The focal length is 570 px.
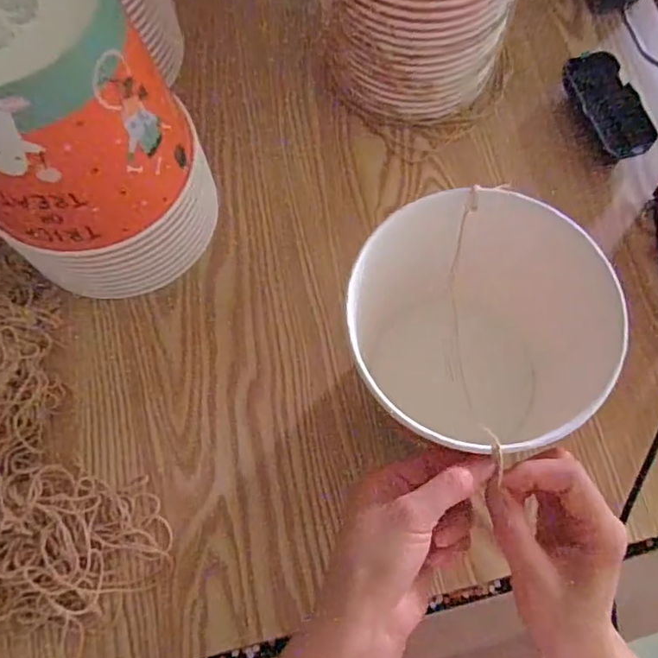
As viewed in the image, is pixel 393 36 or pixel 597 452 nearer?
pixel 597 452

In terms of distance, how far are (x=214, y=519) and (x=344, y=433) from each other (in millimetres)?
114

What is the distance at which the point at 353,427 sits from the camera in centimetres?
43.6

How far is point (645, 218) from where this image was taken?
494 millimetres

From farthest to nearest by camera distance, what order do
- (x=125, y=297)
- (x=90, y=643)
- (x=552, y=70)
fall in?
(x=552, y=70), (x=125, y=297), (x=90, y=643)

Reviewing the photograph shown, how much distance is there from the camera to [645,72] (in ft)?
1.83

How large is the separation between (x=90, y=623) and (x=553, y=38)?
64.8cm

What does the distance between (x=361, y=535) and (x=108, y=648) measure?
223mm

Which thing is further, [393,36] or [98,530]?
[393,36]

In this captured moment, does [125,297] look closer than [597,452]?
No

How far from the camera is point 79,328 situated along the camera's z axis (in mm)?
474

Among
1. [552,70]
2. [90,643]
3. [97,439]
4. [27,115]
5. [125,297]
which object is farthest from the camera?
[552,70]

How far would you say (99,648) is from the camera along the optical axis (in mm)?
387

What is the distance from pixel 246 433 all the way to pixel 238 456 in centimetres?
1.9

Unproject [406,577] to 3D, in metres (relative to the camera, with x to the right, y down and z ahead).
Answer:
(0.040, 0.126, 0.278)

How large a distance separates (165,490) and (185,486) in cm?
1.4

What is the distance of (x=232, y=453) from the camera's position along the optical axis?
1.426 feet

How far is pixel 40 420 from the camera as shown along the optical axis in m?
0.43

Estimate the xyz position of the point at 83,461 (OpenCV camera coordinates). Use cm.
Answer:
(-17.8, 9.9, 42.9)

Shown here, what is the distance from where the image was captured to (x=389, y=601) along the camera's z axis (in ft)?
0.90

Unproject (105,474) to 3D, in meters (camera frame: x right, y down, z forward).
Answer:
(-0.162, 0.109, 0.428)

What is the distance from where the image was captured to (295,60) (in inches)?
22.30

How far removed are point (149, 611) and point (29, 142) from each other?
307 mm
